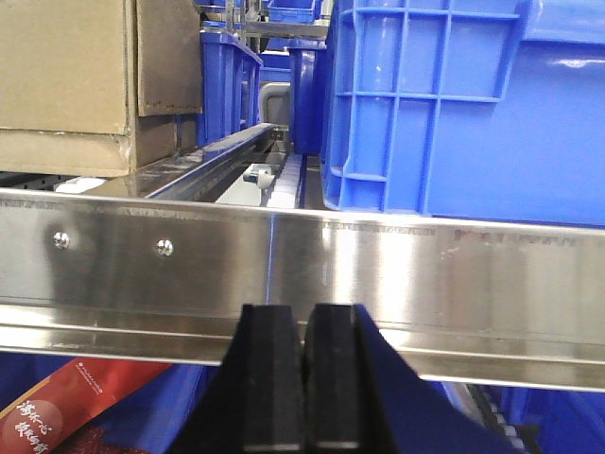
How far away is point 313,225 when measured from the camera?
254mm

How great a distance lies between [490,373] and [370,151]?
0.15 meters

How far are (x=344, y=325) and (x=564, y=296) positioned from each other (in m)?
0.20

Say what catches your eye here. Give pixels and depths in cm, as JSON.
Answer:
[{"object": "blue bin", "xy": [473, 105], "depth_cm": 29.0}]

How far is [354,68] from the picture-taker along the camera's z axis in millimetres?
291

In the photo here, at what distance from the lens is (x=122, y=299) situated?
0.854 feet

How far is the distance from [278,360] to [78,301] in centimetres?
20.8

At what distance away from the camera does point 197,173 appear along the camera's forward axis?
0.40m

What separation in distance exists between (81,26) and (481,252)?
0.35m

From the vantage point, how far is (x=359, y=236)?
26.0cm

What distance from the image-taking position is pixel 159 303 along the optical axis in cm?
26.3

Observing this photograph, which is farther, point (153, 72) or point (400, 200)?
point (153, 72)

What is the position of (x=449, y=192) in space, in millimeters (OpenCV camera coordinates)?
(98, -13, 309)

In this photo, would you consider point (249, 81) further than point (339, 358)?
Yes

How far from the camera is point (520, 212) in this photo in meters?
0.31

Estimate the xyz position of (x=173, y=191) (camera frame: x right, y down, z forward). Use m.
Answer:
(-0.092, -0.015, 0.336)

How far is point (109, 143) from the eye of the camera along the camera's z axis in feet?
1.36

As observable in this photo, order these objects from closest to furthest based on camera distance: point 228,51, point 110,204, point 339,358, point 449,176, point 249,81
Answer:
1. point 339,358
2. point 110,204
3. point 449,176
4. point 228,51
5. point 249,81
